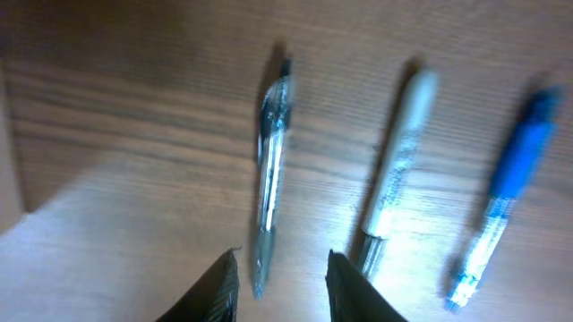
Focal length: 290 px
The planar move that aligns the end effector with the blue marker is 12.0 cm right and 2.7 cm up.
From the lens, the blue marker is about 13.8 cm away.
